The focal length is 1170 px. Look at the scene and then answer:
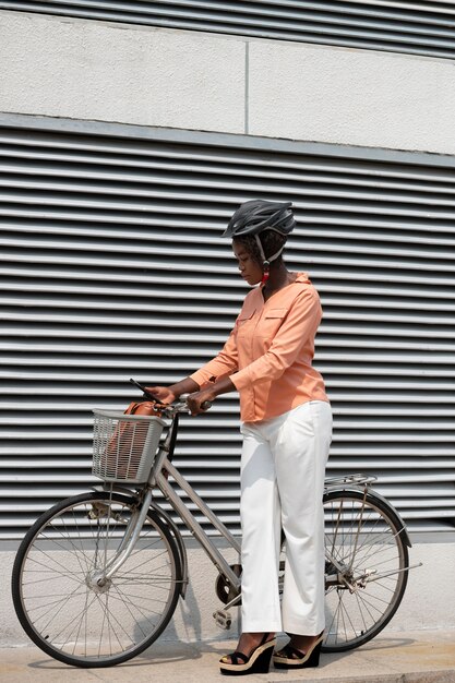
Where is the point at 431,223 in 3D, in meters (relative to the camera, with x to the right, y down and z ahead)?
(1.25, -0.73, 7.20)

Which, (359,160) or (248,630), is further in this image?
(359,160)

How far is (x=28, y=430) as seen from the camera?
6.36 meters

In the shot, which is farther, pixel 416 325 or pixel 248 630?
pixel 416 325

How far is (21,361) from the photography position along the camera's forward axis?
20.7ft

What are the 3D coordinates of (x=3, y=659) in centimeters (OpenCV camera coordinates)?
(-112, 160, 587)

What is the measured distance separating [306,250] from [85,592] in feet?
7.70

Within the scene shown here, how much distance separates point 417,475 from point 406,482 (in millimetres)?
81

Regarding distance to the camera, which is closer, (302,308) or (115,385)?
(302,308)

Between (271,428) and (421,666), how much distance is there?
146cm

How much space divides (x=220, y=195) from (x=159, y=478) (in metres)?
1.83

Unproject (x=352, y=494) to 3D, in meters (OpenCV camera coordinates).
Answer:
(0.66, 0.80, 6.14)

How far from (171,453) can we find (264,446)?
46 centimetres

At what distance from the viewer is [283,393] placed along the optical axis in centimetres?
565

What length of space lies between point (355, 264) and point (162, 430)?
1993 millimetres

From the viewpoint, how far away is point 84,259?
6453mm

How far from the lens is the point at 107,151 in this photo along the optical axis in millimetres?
6480

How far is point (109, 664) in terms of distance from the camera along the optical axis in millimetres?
5711

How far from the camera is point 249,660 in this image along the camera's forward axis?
219 inches

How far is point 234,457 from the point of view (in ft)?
22.0

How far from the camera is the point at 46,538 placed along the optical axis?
6.14 meters
